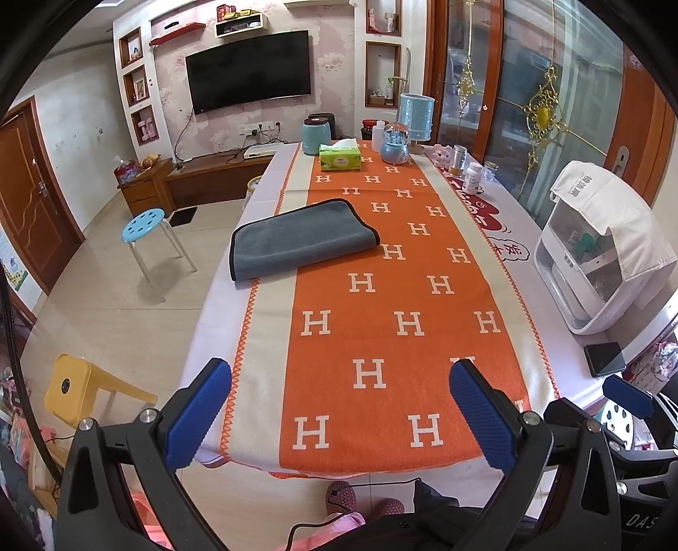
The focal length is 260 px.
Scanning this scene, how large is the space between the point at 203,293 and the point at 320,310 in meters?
1.291

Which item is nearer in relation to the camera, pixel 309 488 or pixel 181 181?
pixel 309 488

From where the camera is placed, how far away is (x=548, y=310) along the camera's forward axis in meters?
0.417

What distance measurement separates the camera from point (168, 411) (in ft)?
0.217

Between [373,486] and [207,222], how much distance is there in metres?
2.123

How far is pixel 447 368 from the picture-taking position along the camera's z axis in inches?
13.86

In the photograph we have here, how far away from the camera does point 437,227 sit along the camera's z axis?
58.7cm

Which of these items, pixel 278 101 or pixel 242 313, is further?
pixel 278 101

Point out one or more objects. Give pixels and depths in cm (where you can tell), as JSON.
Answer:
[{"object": "black phone", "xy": [604, 360]}, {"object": "tissue box", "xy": [339, 157], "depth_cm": 75.8}, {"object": "orange H-patterned runner", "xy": [381, 322], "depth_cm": 41.0}, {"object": "cloth cover", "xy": [620, 206]}, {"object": "blue canister", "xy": [417, 116], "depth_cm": 80.6}]

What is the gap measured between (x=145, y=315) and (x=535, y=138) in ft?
7.007

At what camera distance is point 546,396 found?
0.298m

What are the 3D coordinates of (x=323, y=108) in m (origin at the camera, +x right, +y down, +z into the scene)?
(-0.128, -1.573, 1.910)

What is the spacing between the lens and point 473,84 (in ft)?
2.904

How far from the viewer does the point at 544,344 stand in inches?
14.37

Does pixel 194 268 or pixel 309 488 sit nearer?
pixel 309 488

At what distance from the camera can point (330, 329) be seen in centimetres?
40.2

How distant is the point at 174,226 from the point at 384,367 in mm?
2262

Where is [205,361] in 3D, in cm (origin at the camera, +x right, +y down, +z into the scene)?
(-20.6, 11.6, 35.9)
